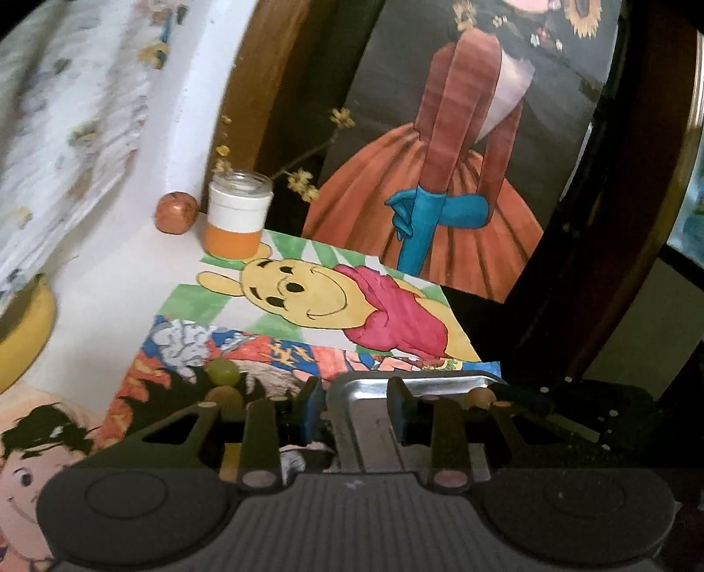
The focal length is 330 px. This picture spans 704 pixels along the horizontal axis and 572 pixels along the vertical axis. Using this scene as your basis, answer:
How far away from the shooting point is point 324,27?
0.483 m

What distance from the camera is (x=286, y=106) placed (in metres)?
0.504

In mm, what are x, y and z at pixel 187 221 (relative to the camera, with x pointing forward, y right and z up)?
(410, -238, 118)

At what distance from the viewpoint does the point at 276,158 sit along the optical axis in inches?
23.78

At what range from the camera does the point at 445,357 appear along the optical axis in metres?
0.372

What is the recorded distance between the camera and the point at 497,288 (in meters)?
0.852

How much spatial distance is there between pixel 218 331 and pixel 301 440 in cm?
21.1

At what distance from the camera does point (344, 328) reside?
36.5 cm

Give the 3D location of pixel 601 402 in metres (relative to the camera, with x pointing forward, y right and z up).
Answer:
(0.185, 0.184, -0.073)

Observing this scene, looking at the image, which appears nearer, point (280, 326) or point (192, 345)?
point (192, 345)

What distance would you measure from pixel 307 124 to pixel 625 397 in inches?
27.02

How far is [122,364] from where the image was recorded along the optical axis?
214 millimetres

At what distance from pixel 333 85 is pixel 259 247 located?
0.391 meters

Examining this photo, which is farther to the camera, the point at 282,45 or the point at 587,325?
the point at 587,325

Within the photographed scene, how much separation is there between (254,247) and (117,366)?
252 millimetres

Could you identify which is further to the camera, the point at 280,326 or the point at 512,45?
the point at 512,45

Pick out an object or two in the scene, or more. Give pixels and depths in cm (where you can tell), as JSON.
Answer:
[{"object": "metal tray", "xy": [423, 382], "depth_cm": 30.5}, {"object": "red-brown apple", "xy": [175, 212], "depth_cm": 39.0}, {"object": "banana", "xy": [27, 321]}]

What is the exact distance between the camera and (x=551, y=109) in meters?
0.584
